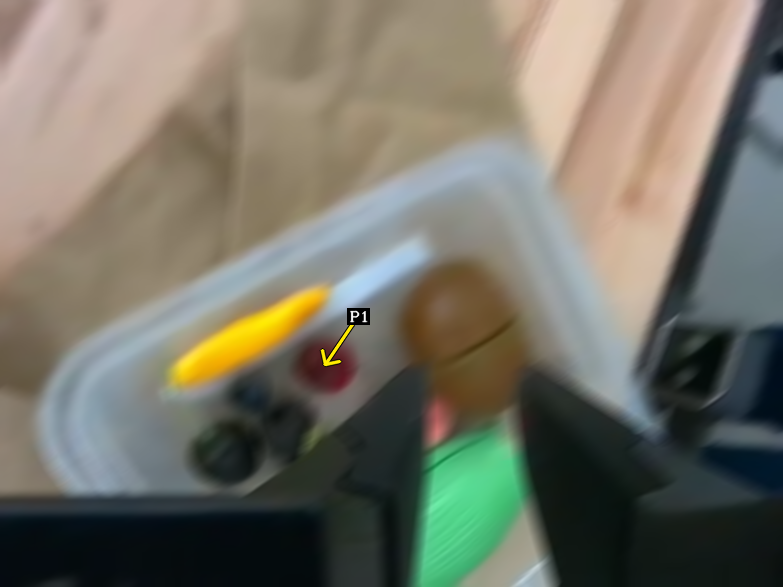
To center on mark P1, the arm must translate left.
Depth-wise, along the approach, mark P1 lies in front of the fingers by 10.4 centimetres.
